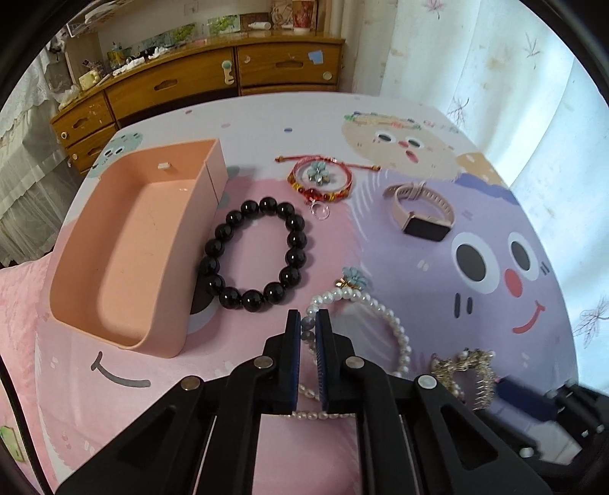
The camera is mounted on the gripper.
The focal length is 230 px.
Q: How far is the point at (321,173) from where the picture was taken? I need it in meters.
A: approximately 0.222 meters
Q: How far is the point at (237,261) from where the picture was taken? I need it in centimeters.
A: approximately 17.5 centimeters
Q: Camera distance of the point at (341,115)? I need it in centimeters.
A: approximately 29.7 centimeters
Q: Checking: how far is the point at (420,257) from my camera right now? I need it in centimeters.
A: approximately 18.3 centimeters
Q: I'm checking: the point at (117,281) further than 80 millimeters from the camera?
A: yes
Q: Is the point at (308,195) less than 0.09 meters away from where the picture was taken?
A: no
